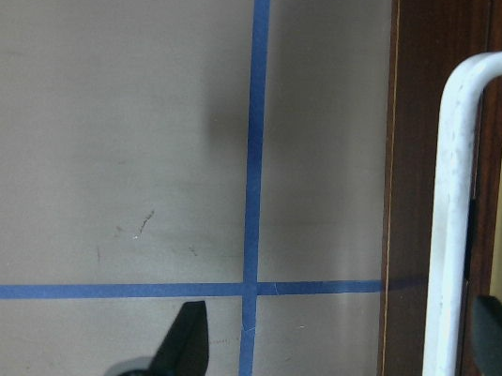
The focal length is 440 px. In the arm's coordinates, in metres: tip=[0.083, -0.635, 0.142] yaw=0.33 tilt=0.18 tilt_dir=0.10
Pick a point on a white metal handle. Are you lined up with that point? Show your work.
White metal handle: at (465, 84)
Going straight down, the gripper lands at: (285, 203)
Error right in the picture ~ 0.041 m
Error up in the picture ~ 0.080 m
Picture right, in the arm's axes = (cos(yaw), sin(yaw)) = (cos(0.33), sin(0.33)) = (0.946, 0.324)
Picture up, in the arm's axes = (-sin(yaw), cos(yaw)) = (-0.324, 0.946)
Move = error right * picture right + error up * picture up = 0.041 * (0.946, 0.324) + 0.080 * (-0.324, 0.946) = (0.013, 0.089) m
Target = tip + move = (0.083, -0.635) + (0.013, 0.089) = (0.096, -0.546) m
Length of the move = sqrt(0.013**2 + 0.089**2) = 0.090 m
Lined up (within 0.02 m)? 0.090 >= 0.02, so no
